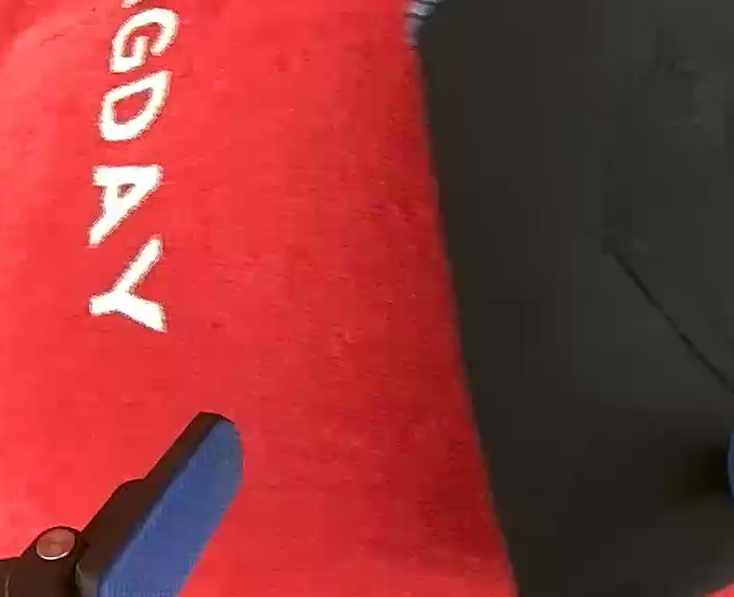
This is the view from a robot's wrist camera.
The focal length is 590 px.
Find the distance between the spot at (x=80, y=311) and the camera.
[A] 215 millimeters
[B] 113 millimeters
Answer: A
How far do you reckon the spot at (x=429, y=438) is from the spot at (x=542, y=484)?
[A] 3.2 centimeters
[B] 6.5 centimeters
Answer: B
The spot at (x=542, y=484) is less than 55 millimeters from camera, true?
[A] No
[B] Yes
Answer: A
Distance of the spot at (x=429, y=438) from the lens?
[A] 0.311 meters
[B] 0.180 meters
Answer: B
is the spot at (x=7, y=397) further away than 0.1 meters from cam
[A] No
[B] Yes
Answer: B
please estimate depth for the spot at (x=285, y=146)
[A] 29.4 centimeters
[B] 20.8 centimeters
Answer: B
